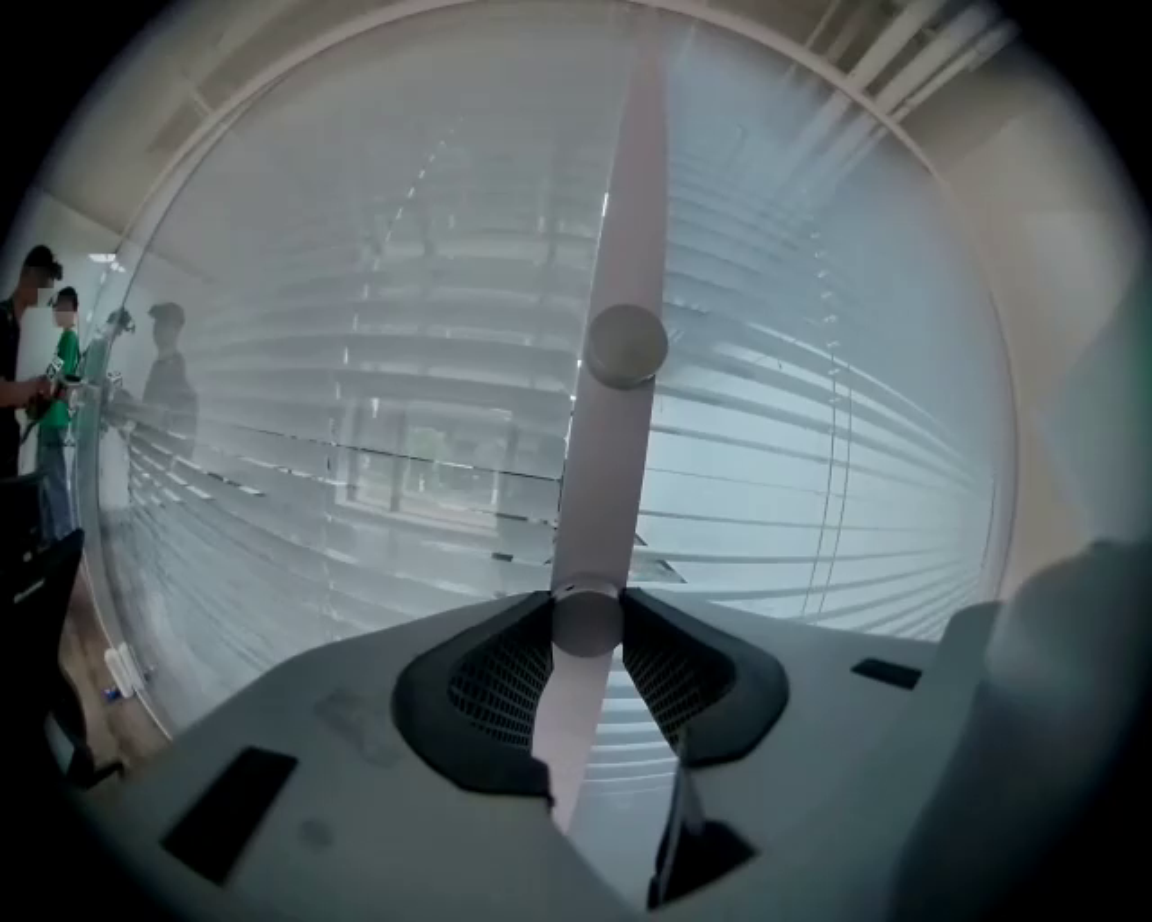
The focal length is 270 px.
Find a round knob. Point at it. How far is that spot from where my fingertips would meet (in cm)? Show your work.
Where the fingertips would meet: pixel (598, 584), depth ≈ 11.0 cm
Round knob: pixel (625, 344), depth ≈ 9.4 cm
Ahead = object depth - fingertip depth = 9.4 - 11.0 = -1.6 cm
Right of the fingertips ≈ 0.9 cm
Down from the fingertips ≈ -9.5 cm
Total distance = √(ahead² + right² + down²) = √((-1.6)² + 0.9² + (-9.5)²) = 9.7 cm
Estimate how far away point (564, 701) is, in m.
0.105
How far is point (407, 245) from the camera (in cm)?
13.8
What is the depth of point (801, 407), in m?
0.162
